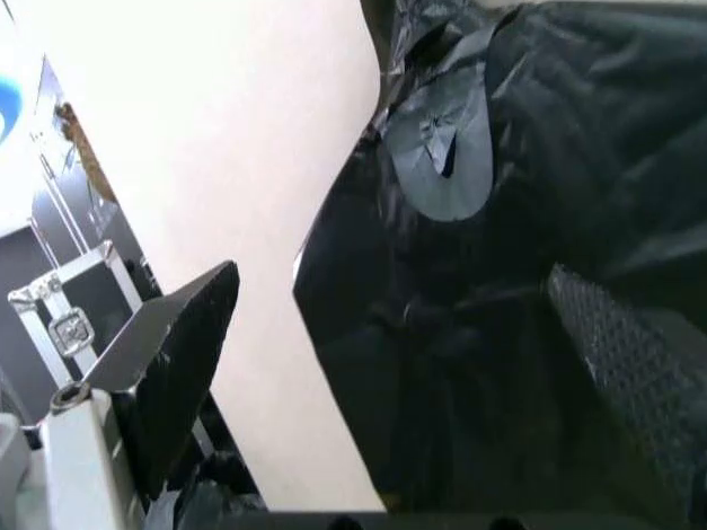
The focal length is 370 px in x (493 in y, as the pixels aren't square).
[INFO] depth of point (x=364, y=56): 0.280 metres.
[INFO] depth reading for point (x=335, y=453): 0.505 metres.
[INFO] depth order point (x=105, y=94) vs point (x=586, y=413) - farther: Point (x=105, y=94).
